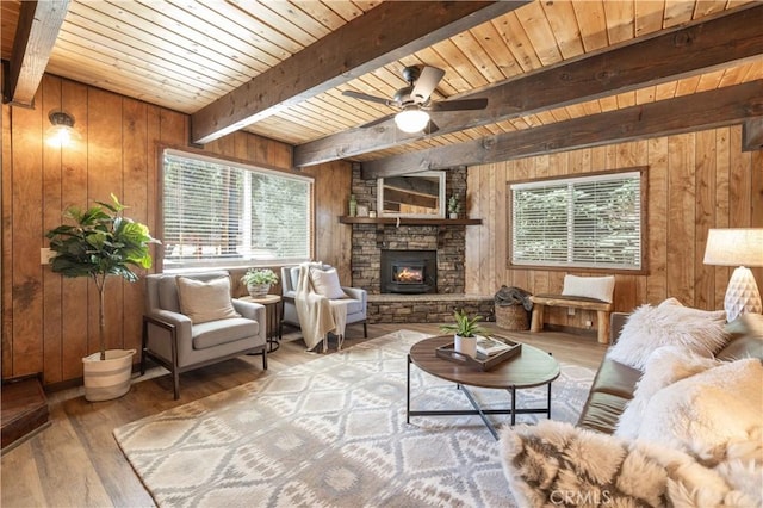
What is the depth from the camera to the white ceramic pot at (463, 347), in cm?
229.9
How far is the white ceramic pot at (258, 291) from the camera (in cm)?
382.2
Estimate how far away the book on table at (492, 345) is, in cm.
243.0
